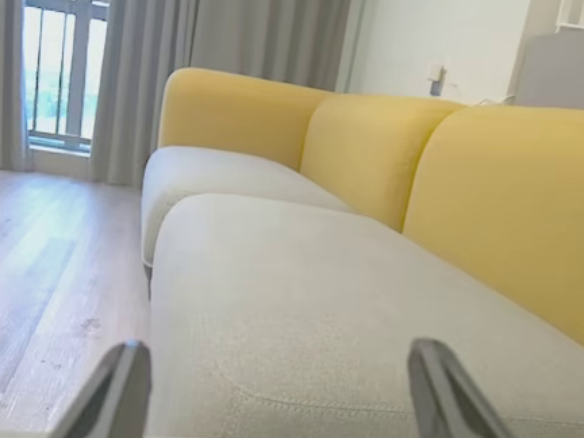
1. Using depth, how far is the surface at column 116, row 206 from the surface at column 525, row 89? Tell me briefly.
That's roughly 1.86 m.
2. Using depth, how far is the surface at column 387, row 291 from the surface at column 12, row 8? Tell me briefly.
That's roughly 3.10 m.
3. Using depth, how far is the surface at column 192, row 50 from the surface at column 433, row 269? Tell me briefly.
That's roughly 2.74 m.
